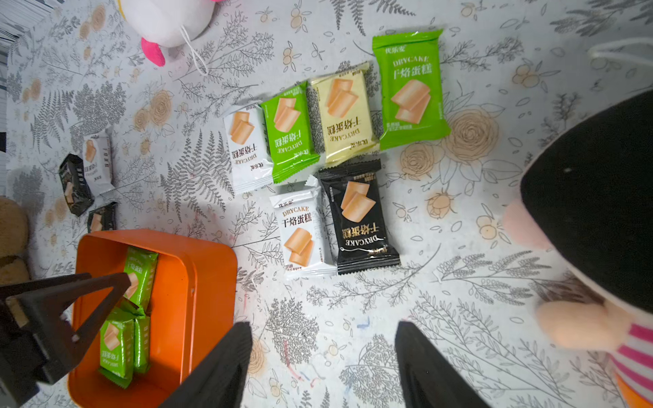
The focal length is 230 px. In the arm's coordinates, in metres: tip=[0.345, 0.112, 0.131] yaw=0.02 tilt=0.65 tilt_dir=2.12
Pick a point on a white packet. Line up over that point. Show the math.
White packet: pixel (296, 206)
Spot straight below the gripper: (371, 276)
Gap right in the picture ≈ -0.065 m
Gap up in the picture ≈ 0.058 m
Picture right, in the arm's axes = (cos(yaw), sin(yaw)) = (cos(0.02), sin(0.02)) = (1.000, 0.020)
Picture up, in the arm's axes = (-sin(yaw), cos(yaw)) = (-0.020, 1.000)
Move = gap right * picture right + gap up * picture up = -0.065 * (1.000, 0.020) + 0.058 * (-0.020, 1.000) = (-0.066, 0.057) m
Goal = tip + move = (0.345, 0.112) + (-0.066, 0.057) = (0.279, 0.169) m
Length of the move = sqrt((-0.066)^2 + 0.057^2) = 0.087 m
Already lined up (within 0.02 m)? 0.087 >= 0.02, so no
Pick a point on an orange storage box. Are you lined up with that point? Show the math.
Orange storage box: pixel (194, 291)
Spot straight below the gripper: (371, 276)
Gap right in the picture ≈ -0.149 m
Gap up in the picture ≈ -0.014 m
Picture right, in the arm's axes = (cos(yaw), sin(yaw)) = (cos(0.02), sin(0.02)) = (1.000, 0.020)
Picture up, in the arm's axes = (-sin(yaw), cos(yaw)) = (-0.020, 1.000)
Move = gap right * picture right + gap up * picture up = -0.149 * (1.000, 0.020) + (-0.014) * (-0.020, 1.000) = (-0.149, -0.017) m
Goal = tip + move = (0.345, 0.112) + (-0.149, -0.017) = (0.196, 0.095) m
Length of the move = sqrt((-0.149)^2 + (-0.017)^2) = 0.150 m
Lined up (within 0.02 m)? 0.150 >= 0.02, so no
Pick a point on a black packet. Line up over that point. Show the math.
Black packet: pixel (366, 251)
Spot straight below the gripper: (371, 276)
Gap right in the picture ≈ -0.001 m
Gap up in the picture ≈ 0.022 m
Picture right, in the arm's axes = (cos(yaw), sin(yaw)) = (cos(0.02), sin(0.02)) = (1.000, 0.020)
Picture up, in the arm's axes = (-sin(yaw), cos(yaw)) = (-0.020, 1.000)
Move = gap right * picture right + gap up * picture up = -0.001 * (1.000, 0.020) + 0.022 * (-0.020, 1.000) = (-0.001, 0.022) m
Goal = tip + move = (0.345, 0.112) + (-0.001, 0.022) = (0.344, 0.134) m
Length of the move = sqrt((-0.001)^2 + 0.022^2) = 0.022 m
Already lined up (within 0.02 m)? 0.022 >= 0.02, so no
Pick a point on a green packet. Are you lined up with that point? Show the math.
Green packet: pixel (406, 53)
Spot straight below the gripper: (371, 276)
Gap right in the picture ≈ 0.034 m
Gap up in the picture ≈ 0.168 m
Picture right, in the arm's axes = (cos(yaw), sin(yaw)) = (cos(0.02), sin(0.02)) = (1.000, 0.020)
Picture up, in the arm's axes = (-sin(yaw), cos(yaw)) = (-0.020, 1.000)
Move = gap right * picture right + gap up * picture up = 0.034 * (1.000, 0.020) + 0.168 * (-0.020, 1.000) = (0.031, 0.169) m
Goal = tip + move = (0.345, 0.112) + (0.031, 0.169) = (0.376, 0.281) m
Length of the move = sqrt(0.031^2 + 0.169^2) = 0.172 m
Lined up (within 0.02 m)? 0.172 >= 0.02, so no
